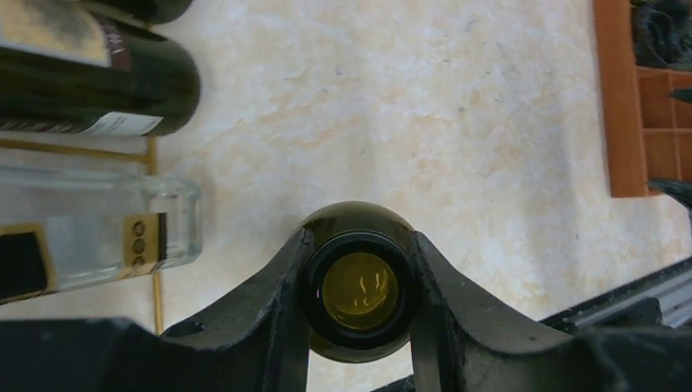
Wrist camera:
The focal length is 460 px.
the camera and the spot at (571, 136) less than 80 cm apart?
yes

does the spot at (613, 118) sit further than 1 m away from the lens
no

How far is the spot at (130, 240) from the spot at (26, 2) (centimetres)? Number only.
13.3

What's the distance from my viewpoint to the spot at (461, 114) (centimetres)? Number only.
50.7

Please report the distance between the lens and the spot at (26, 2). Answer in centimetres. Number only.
21.9

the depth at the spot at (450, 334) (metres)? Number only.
0.067

